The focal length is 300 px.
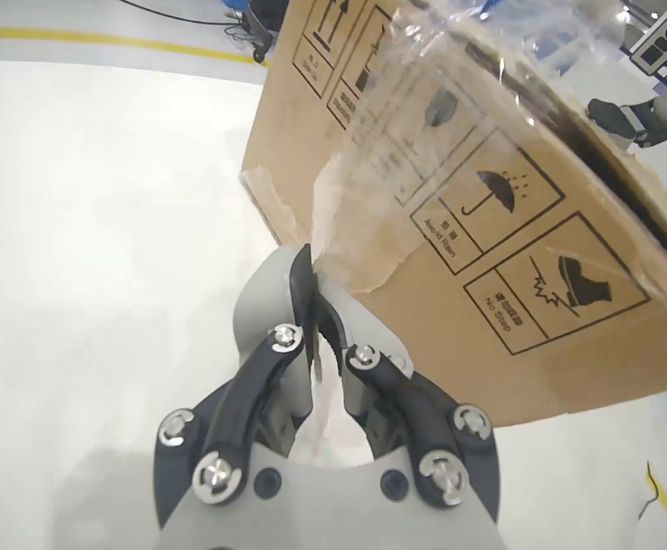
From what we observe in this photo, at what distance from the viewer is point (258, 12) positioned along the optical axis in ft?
5.919

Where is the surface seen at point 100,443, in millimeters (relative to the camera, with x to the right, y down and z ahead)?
(-99, 71, 118)

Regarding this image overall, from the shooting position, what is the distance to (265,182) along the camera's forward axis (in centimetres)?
21.4

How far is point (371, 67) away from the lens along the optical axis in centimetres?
12.6

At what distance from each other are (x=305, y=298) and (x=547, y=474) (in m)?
0.262

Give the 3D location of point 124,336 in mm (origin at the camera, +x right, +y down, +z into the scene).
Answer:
(-106, 31, 146)

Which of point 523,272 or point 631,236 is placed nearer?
point 631,236

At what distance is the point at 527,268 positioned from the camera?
0.102 m

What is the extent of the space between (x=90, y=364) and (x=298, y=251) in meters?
0.112

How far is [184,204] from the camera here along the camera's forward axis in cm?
20.8

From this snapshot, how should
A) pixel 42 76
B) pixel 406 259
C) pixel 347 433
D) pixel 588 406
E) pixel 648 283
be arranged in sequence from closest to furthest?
1. pixel 648 283
2. pixel 588 406
3. pixel 406 259
4. pixel 347 433
5. pixel 42 76

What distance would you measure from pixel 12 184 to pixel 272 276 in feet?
0.602

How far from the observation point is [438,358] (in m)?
0.144

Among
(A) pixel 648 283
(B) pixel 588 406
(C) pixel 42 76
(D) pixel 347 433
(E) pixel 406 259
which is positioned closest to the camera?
(A) pixel 648 283

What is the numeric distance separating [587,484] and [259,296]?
329 mm

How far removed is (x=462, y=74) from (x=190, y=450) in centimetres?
13.7

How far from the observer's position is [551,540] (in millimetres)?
196

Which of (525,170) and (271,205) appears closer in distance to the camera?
(525,170)

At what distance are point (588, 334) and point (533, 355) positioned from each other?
0.069 ft

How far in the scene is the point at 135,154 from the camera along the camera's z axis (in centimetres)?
21.3

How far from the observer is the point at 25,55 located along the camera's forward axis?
1.029 meters

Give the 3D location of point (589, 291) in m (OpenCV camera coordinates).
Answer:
(0.081, 0.005, 0.090)

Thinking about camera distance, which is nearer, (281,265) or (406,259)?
(281,265)
